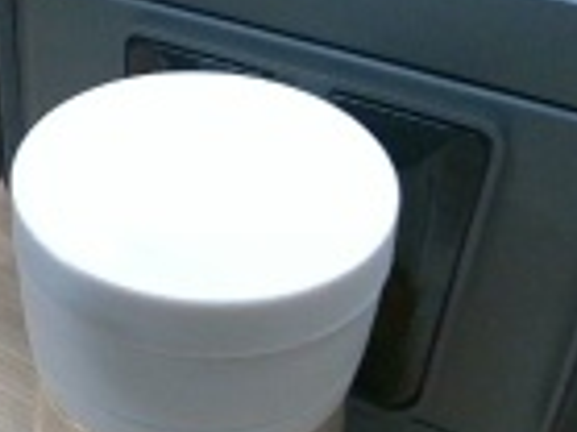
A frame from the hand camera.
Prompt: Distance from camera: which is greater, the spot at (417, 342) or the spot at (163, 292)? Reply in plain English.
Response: The spot at (417, 342) is further away.

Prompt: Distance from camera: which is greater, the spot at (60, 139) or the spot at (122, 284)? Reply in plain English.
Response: The spot at (60, 139) is further away.

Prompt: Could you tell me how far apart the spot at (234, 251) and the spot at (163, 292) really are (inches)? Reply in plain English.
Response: Straight line: 0.5 inches.

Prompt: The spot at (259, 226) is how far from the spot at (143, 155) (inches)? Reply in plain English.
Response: Looks like 0.9 inches.

